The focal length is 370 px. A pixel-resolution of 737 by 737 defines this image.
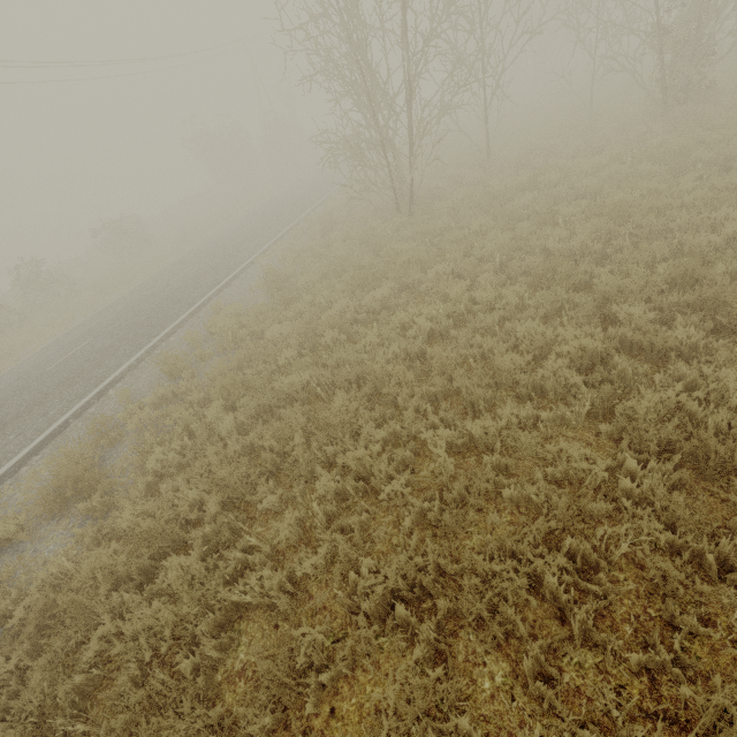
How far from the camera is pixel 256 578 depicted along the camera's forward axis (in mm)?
4082

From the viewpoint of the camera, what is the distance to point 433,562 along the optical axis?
3584mm

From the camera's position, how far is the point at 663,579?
3.17 meters

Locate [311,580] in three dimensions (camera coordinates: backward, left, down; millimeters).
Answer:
(-4129, 639, 2381)

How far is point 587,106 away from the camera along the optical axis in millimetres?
17688

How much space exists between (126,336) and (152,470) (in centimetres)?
770

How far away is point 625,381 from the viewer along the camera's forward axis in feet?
15.7

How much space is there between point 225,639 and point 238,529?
1205 mm

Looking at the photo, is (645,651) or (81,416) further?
(81,416)

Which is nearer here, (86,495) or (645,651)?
(645,651)

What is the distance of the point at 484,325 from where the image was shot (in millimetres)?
6371

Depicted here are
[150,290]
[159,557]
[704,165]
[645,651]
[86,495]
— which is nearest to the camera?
[645,651]

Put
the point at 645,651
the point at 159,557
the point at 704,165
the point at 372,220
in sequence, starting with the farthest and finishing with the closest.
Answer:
the point at 372,220 → the point at 704,165 → the point at 159,557 → the point at 645,651

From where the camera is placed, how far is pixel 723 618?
2.87 m

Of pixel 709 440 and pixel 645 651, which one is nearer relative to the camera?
pixel 645 651

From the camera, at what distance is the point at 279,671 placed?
10.8 feet

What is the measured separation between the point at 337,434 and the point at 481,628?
116 inches

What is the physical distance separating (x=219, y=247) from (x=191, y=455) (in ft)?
49.2

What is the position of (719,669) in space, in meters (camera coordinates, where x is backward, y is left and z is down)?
(-2.68, -2.55, 2.19)

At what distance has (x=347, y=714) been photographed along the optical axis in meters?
3.13

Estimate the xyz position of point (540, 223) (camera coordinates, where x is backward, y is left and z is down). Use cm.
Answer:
(-895, -418, -351)

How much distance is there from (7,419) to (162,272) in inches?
425

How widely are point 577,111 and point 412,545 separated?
22376mm
